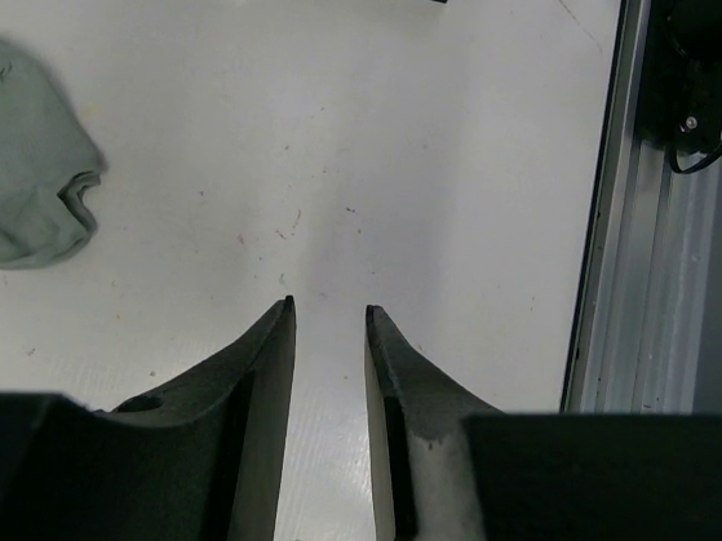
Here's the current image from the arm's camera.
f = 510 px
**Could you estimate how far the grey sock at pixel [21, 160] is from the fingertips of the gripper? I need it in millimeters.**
280 mm

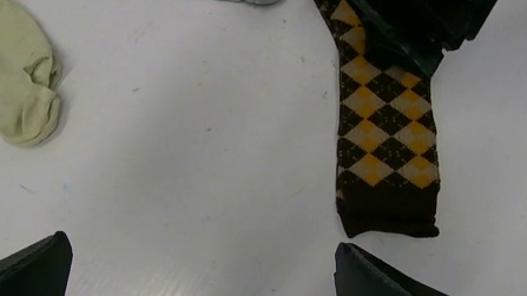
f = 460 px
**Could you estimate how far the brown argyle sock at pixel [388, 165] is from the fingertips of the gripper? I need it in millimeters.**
262 mm

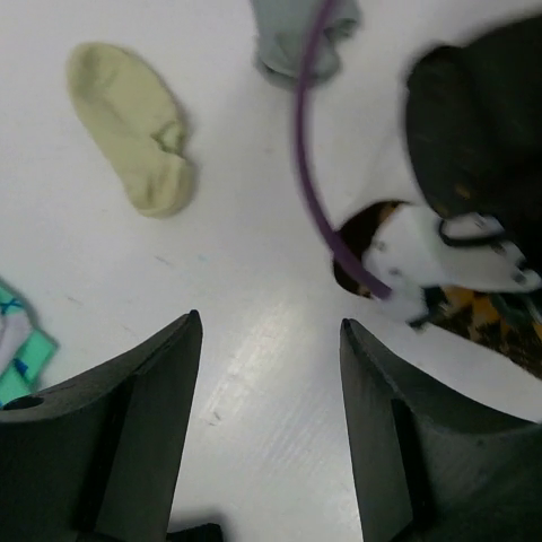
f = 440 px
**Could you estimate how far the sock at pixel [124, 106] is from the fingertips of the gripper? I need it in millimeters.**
303 mm

